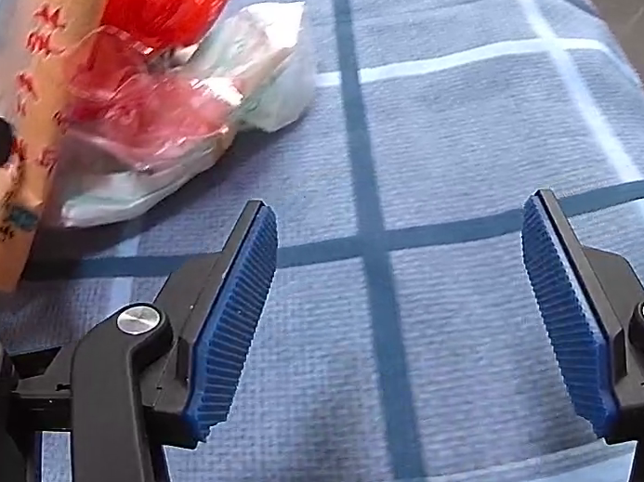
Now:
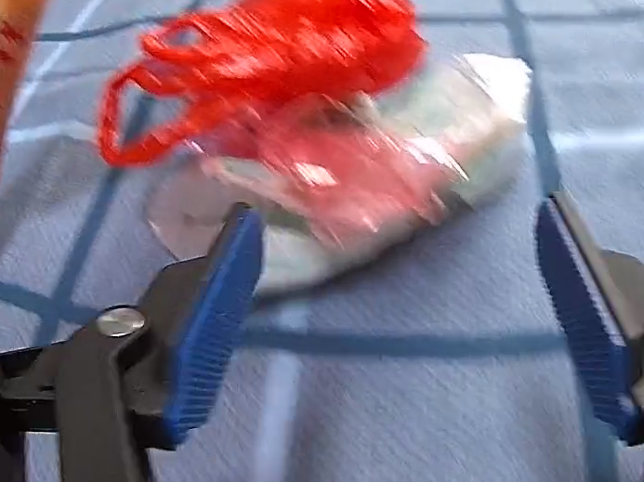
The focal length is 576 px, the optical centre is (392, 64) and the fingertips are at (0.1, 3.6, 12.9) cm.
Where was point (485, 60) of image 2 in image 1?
[270, 6]
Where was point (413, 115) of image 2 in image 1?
[207, 61]
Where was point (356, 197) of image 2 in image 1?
[159, 133]
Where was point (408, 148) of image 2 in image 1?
[204, 89]
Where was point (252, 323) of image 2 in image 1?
[97, 256]
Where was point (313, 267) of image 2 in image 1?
[137, 200]
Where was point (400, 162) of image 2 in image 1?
[197, 102]
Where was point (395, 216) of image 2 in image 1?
[196, 148]
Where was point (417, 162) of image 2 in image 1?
[211, 100]
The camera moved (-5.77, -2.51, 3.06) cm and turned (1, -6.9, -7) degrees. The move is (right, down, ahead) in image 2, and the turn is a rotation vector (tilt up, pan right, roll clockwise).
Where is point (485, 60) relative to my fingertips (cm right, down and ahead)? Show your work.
In image 1: (270, 6)
Lens distortion: small
Corrected for the turn = (270, 6) rotated by (-1, 6.9, 7) degrees = (348, 7)
Disparity in x = 348 - 485 = -137 px
Pixels from centre = 348 - 392 = -44 px
Depth = (focal length × move right - pixels from centre × move ahead) / disparity = (576 × (-5.77) - (-44) × 3.06) / (-137) = (-3323.52 - (-134.64)) / (-137) = -3188.88 / (-137) = 23.3 cm
Right of the camera = (x - centre x) × depth / focal length = (485 - 392) × 23.3 / 576 = 3.8 cm
Down from the camera = (y - centre y) × depth / focal length = (60 - 64) × 23.3 / 576 = -0.2 cm
Offset = (right, down, depth) - fingertips = (3.8, -0.2, 23.3) - (0.1, 3.6, 12.9) = (3.7, -3.8, 10.4) cm
Between the fingers? no
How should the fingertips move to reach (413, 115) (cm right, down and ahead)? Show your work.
In image 1: (207, 61)
Lens distortion: small
Corrected for the turn = (207, 61) rotated by (-1, 6.9, 7) degrees = (282, 53)
Disparity in x = 282 - 413 = -131 px
Pixels from centre = 282 - 392 = -110 px
Depth = (focal length × move right - pixels from centre × move ahead) / disparity = (576 × (-5.77) - (-110) × 3.06) / (-131) = (-3323.52 - (-336.6)) / (-131) = -2986.92 / (-131) = 22.8 cm
Right of the camera = (x - centre x) × depth / focal length = (413 - 392) × 22.8 / 576 = 0.8 cm
Down from the camera = (y - centre y) × depth / focal length = (115 - 64) × 22.8 / 576 = 2.0 cm
Offset = (right, down, depth) - fingertips = (0.8, 2.0, 22.8) - (0.1, 3.6, 12.9) = (0.7, -1.6, 9.9) cm
Between the fingers? no
